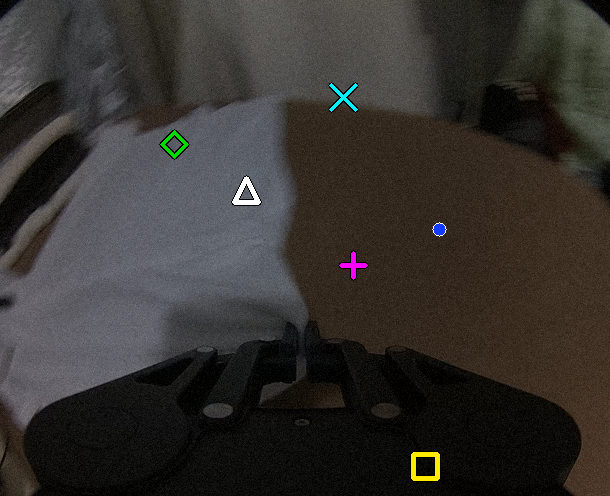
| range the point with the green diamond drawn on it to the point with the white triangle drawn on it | 19.3 centimetres. |
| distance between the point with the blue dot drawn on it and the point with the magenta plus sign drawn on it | 9.1 centimetres. |
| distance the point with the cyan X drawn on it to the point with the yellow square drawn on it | 72.7 centimetres. |
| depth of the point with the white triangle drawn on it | 29.6 centimetres. |
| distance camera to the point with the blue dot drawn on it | 23.9 centimetres. |
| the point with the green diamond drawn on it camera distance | 38.1 centimetres. |
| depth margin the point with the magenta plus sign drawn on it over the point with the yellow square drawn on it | 19.1 centimetres. |
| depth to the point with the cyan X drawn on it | 60.6 centimetres. |
